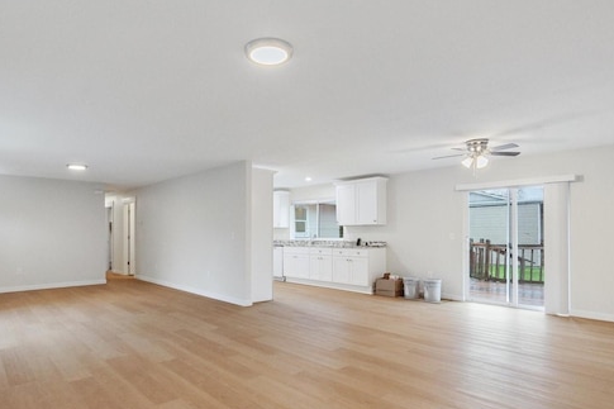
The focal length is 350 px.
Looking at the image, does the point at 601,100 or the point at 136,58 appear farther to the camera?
the point at 601,100

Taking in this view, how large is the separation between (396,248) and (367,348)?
12.9 ft

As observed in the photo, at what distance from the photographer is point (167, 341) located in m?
3.75

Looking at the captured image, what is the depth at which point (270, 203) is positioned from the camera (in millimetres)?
6330

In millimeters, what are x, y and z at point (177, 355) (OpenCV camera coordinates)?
(-1295, 1505, 3323)

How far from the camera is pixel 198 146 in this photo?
15.6 feet

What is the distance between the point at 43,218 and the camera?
7178mm

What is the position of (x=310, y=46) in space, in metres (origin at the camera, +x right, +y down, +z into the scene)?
(0.01, -0.99, 2.31)

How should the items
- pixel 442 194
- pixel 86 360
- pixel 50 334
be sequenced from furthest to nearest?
pixel 442 194 > pixel 50 334 > pixel 86 360

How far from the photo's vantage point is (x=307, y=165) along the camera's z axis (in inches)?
248

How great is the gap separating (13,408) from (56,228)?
6.28m

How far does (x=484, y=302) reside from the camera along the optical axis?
20.5 feet

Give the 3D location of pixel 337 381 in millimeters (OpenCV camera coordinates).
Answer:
(238, 1458, 2829)

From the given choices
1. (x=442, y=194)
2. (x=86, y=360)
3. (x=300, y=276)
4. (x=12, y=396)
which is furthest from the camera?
(x=300, y=276)

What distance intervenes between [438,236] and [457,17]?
17.3 feet

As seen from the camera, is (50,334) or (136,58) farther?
(50,334)

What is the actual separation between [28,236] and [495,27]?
28.2 ft

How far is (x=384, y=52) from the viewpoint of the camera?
243cm

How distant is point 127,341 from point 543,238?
608 cm

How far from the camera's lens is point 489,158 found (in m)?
6.03

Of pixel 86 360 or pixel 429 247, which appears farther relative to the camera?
pixel 429 247

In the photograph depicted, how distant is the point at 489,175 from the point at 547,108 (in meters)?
2.78

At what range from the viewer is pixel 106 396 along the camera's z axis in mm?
2426
